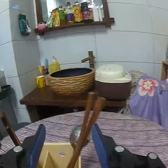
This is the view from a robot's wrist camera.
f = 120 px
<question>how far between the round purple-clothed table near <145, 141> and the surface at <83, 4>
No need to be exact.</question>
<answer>~1076 mm</answer>
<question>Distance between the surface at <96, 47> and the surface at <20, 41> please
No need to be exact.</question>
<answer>~688 mm</answer>
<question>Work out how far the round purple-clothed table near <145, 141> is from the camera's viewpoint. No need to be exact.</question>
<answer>~362 mm</answer>
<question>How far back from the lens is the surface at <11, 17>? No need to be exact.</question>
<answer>~714 mm</answer>
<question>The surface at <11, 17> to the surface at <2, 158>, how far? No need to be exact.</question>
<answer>~1028 mm</answer>
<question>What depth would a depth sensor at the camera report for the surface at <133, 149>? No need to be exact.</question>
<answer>~339 mm</answer>
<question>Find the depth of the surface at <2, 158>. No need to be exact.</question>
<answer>~58 mm</answer>
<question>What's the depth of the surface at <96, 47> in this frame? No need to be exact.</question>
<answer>~1088 mm</answer>
